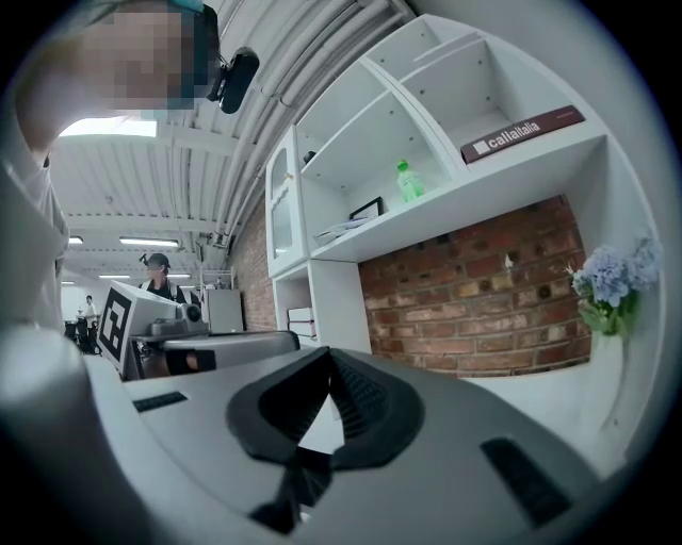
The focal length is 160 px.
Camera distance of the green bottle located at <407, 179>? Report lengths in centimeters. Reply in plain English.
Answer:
From where the picture was taken, the green bottle located at <407, 179> is about 37.3 centimetres away.
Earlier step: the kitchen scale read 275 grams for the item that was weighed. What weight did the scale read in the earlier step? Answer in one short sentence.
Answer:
The scale read 275 grams.
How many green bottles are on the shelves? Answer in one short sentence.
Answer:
There is one green bottle on the shelves.
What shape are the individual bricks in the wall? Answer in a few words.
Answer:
Rectangular blocks
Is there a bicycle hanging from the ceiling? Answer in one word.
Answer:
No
